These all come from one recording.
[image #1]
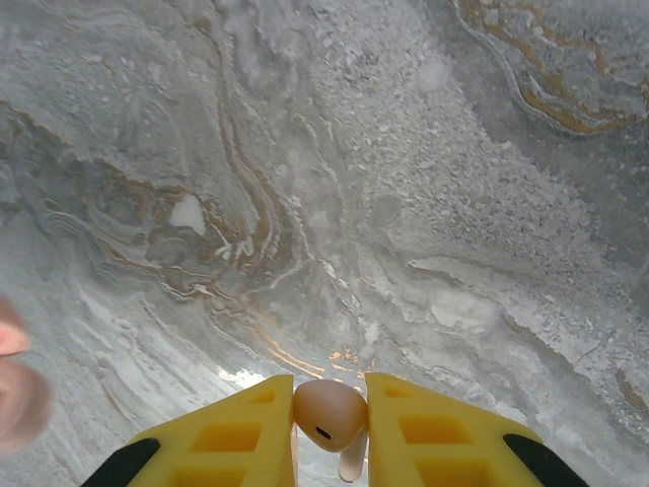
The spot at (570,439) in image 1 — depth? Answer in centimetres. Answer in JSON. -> {"result_cm": 14.2}
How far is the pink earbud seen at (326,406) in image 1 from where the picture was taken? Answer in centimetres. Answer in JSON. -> {"result_cm": 8.3}
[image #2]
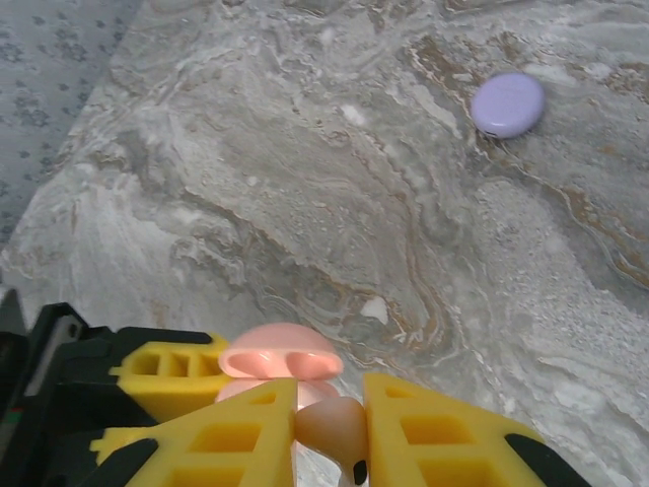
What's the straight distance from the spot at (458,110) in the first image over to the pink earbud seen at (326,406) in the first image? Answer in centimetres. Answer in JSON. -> {"result_cm": 12.1}
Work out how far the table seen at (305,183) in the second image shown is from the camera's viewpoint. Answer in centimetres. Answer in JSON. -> {"result_cm": 35.8}
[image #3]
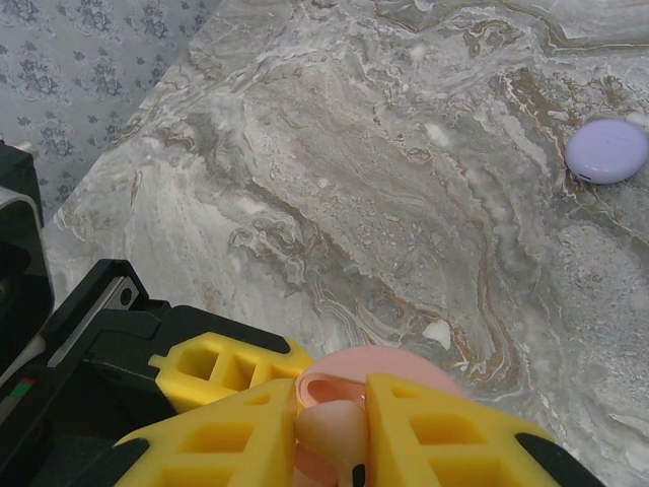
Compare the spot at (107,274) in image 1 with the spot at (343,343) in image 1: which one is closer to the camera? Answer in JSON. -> {"result": "spot at (343,343) in image 1"}
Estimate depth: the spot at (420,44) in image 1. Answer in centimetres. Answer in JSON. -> {"result_cm": 15.6}
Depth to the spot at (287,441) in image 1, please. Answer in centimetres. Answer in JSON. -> {"result_cm": 7.1}
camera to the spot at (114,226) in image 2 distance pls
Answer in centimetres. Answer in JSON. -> {"result_cm": 45.1}
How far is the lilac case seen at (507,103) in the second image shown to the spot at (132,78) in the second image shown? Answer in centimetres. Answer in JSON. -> {"result_cm": 49.0}
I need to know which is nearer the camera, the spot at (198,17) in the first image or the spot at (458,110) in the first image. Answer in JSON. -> {"result": "spot at (458,110) in the first image"}
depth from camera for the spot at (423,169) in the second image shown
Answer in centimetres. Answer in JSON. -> {"result_cm": 31.4}
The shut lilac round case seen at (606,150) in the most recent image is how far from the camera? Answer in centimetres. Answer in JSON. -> {"result_cm": 27.6}
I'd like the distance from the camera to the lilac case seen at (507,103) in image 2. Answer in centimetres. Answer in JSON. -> {"result_cm": 28.2}
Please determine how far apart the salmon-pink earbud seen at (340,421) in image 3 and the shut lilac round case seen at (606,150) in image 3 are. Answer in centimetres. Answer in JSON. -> {"result_cm": 29.2}
